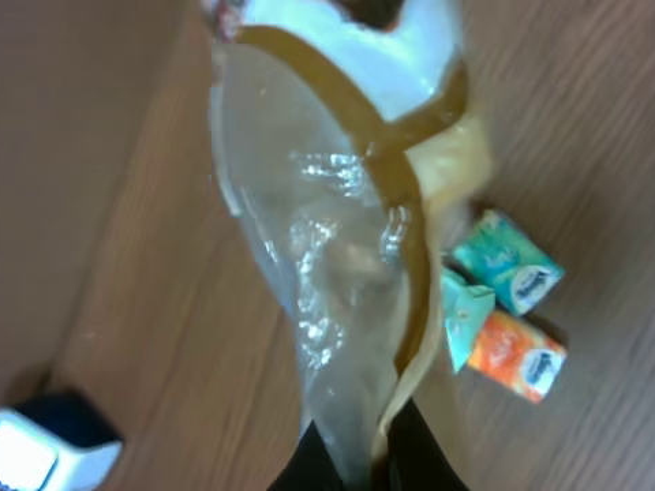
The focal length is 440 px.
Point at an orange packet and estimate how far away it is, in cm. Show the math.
Location: (517, 356)
Opposite edges: (480, 334), (554, 377)
Apparent size = √((554 − 480)² + (377 − 334)²) = 86 px
Actual size ≈ 6.5 cm
Depth = focal length × actual size ÷ apparent size = 440 × 6.5 ÷ 86 = 33.3 cm
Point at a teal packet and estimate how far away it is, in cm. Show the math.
Location: (497, 253)
Opposite edges: (471, 231), (542, 296)
Apparent size = √((542 − 471)² + (296 − 231)²) = 96 px
Actual size ≈ 7.6 cm
Depth = focal length × actual size ÷ apparent size = 440 × 7.6 ÷ 96 = 34.8 cm
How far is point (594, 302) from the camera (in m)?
0.35
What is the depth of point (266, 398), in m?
0.47
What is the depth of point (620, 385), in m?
0.35
